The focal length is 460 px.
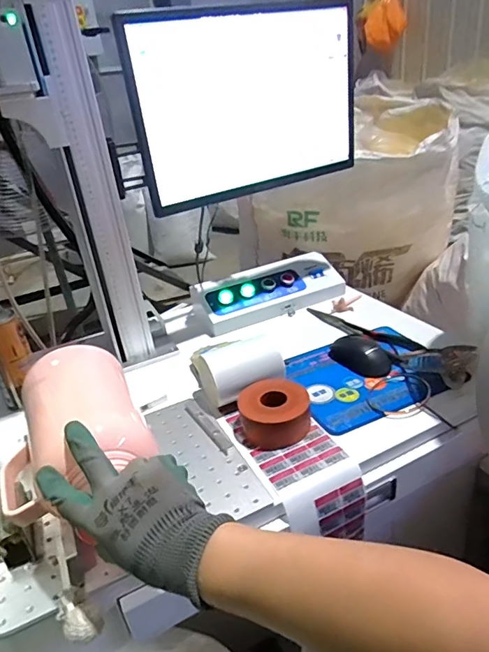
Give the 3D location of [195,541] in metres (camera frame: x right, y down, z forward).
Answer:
(-0.038, 0.170, 0.361)

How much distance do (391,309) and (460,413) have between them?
11.69 inches

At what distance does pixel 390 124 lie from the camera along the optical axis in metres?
1.50

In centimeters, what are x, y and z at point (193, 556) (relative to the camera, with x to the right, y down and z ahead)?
(-3.9, 17.7, 35.3)

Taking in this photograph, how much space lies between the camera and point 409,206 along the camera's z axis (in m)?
1.19

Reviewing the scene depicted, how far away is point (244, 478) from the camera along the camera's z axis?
555 millimetres

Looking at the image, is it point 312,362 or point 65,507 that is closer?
point 65,507

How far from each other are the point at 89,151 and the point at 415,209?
857 millimetres

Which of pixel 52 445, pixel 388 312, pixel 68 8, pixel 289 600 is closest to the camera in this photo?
pixel 289 600

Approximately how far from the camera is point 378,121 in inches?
60.47

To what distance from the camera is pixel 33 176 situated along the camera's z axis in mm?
897

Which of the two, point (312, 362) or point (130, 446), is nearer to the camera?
point (130, 446)

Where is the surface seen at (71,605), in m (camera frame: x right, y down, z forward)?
(-0.158, 0.255, 0.418)

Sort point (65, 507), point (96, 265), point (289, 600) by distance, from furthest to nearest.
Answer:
point (96, 265), point (65, 507), point (289, 600)

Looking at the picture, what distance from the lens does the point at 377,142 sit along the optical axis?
4.343 ft

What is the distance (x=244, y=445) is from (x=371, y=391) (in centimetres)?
21.0

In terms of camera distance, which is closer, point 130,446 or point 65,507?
point 65,507

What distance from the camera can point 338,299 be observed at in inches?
37.19

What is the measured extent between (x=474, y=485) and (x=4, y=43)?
90.4 cm

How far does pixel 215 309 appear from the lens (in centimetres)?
90.3

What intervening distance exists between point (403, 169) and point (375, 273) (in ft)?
0.91

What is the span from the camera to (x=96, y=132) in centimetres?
67.1

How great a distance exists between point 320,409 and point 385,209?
0.74 metres
